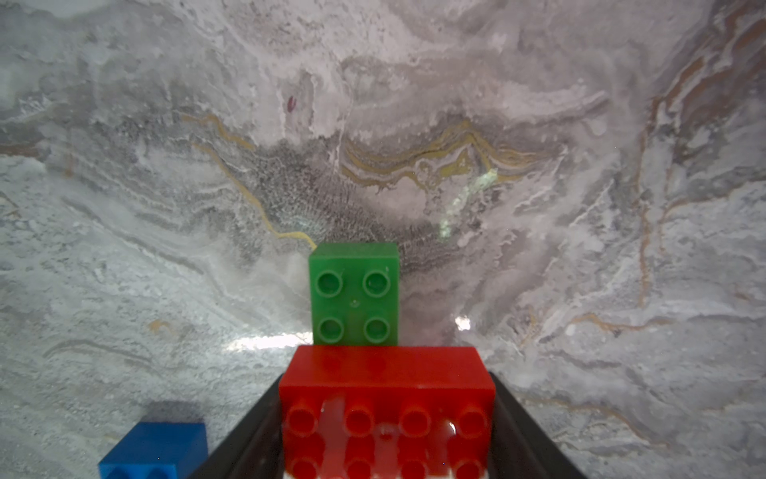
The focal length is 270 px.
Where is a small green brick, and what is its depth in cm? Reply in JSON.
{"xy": [354, 293], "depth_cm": 9.4}
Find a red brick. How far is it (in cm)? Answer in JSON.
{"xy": [387, 419], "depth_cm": 7.7}
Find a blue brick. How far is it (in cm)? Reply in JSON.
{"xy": [153, 450], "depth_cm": 11.6}
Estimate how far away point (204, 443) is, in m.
0.13
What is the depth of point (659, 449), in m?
0.13
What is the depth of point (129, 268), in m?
0.11
